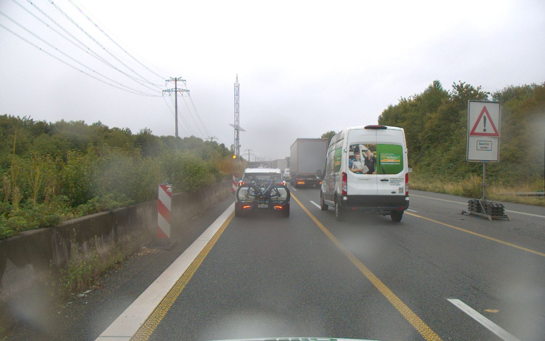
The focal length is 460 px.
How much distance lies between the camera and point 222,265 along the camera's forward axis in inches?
294

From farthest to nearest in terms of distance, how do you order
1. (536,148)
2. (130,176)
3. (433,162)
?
(433,162) > (536,148) > (130,176)

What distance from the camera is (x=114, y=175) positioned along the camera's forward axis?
889 cm

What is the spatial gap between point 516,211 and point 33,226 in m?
17.3

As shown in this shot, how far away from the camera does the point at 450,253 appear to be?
28.3 feet

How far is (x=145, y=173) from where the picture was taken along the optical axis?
32.7 ft

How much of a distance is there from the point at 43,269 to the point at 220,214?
35.2 feet

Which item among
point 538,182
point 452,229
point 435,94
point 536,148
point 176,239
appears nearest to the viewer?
point 176,239

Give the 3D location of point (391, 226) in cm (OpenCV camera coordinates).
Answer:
(322, 155, 1286)

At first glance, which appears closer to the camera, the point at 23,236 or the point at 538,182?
the point at 23,236

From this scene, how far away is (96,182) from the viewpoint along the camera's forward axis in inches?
324

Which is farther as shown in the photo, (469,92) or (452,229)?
(469,92)

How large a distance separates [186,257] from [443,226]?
314 inches

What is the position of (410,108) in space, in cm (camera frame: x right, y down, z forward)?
(2110, -885, 7242)

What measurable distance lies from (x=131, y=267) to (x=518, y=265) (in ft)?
20.6

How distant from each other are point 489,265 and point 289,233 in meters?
4.93

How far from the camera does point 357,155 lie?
1287 cm

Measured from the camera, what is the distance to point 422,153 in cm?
5634

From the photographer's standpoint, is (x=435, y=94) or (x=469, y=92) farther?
(x=435, y=94)

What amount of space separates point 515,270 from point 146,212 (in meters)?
6.75

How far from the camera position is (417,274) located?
22.5 ft

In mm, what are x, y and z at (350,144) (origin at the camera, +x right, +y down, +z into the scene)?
(2082, -630, 12959)

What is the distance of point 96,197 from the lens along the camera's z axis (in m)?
8.17
